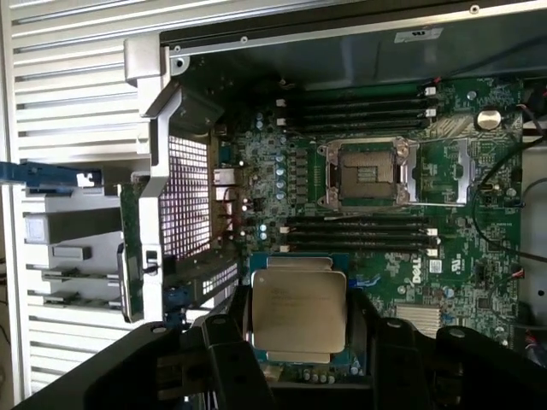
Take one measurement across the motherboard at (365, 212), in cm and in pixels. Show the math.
True span: about 28.0 cm
Edge pixels: (242, 212), (519, 212)
Span in the image = 519 - 242 = 277 px
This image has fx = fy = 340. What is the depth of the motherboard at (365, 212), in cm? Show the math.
Distance = focal length * true span / span in the image = 340 * 28.0 / 277 = 34.4 cm
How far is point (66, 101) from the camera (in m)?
0.472
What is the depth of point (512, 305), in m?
0.326
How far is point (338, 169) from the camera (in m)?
0.358
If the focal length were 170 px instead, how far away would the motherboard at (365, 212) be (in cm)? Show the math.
Distance = focal length * true span / span in the image = 170 * 28.0 / 277 = 17.2 cm
